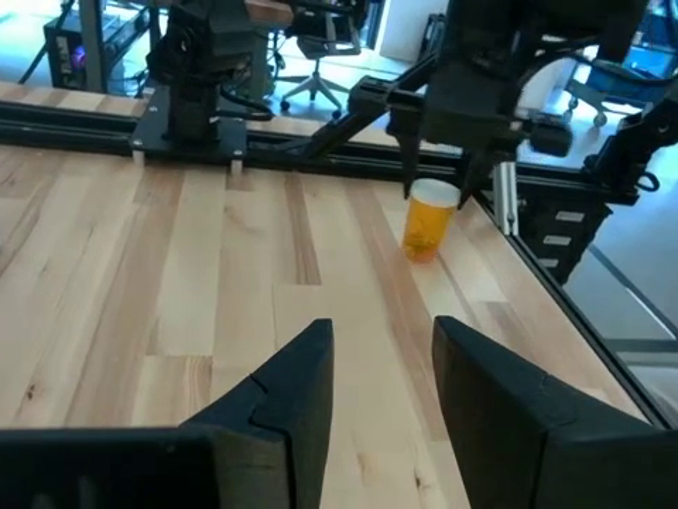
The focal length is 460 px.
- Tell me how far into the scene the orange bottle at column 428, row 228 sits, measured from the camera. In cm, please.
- ~43.7cm
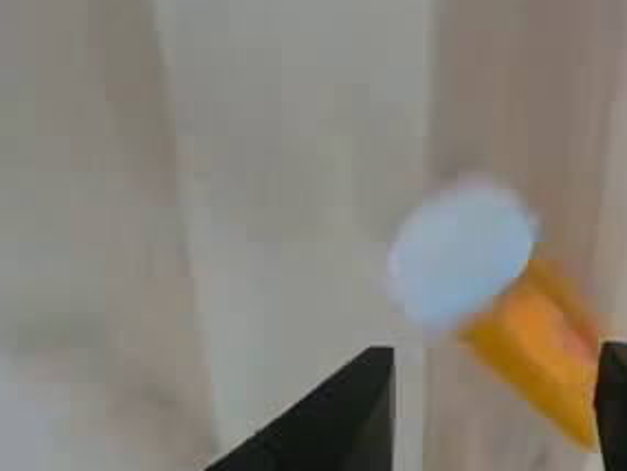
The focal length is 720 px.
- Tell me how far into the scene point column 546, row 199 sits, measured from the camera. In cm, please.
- ~13.5cm
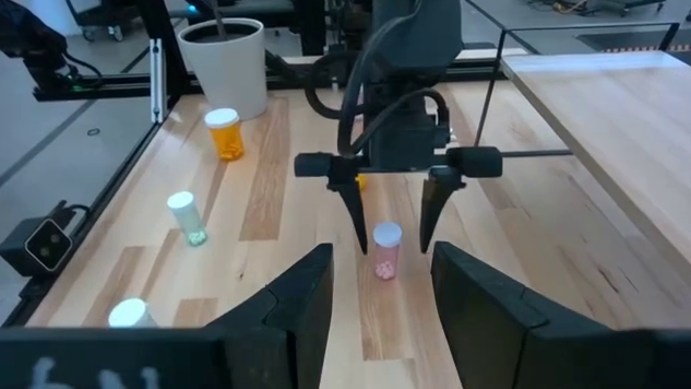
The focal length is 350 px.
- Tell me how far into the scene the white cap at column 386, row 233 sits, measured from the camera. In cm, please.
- ~32.9cm
